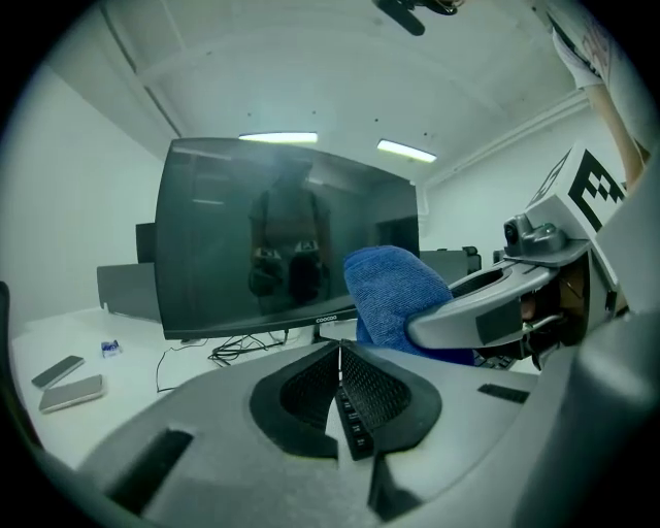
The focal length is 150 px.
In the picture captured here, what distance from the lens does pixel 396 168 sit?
3.154 metres

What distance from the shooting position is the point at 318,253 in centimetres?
29.9

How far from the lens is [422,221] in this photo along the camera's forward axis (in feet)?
11.564

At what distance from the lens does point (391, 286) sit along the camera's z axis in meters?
0.117

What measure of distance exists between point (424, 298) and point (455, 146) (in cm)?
405.0

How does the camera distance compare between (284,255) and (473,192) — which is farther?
(473,192)

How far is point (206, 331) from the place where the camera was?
0.203 meters

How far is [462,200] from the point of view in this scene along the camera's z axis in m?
2.543

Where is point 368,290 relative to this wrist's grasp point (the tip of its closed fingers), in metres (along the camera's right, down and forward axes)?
(0.019, -0.032, 0.013)

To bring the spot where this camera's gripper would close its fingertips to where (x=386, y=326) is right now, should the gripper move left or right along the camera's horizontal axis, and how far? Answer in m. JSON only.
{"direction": "right", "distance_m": 0.031}

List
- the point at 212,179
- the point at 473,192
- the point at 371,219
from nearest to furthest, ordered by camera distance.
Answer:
the point at 212,179 < the point at 371,219 < the point at 473,192

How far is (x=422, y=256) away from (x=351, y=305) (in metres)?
0.406

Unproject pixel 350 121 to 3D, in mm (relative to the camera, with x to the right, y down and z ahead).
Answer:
(258, -2415, 2080)

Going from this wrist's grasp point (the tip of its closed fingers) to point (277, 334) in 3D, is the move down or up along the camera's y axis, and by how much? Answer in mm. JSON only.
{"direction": "down", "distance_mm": 163}

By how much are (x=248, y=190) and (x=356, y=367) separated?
11.35 inches

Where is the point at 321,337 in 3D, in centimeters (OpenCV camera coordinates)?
(-3.3, 18.0, 36.1)

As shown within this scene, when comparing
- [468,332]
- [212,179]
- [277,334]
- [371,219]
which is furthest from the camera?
[277,334]

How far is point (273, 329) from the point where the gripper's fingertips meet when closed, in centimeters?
19.8

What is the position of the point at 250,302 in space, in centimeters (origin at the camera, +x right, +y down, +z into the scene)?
(-14.3, 6.5, 24.1)

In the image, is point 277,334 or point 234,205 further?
point 277,334

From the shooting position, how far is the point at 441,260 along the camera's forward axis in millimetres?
587

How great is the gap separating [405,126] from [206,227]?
11.043 ft

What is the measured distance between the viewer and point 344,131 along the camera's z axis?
90.04 inches

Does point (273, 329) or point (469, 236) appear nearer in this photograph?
point (273, 329)

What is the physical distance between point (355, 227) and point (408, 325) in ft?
0.862

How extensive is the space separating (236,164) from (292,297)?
25.7cm

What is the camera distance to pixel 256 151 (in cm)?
22.8
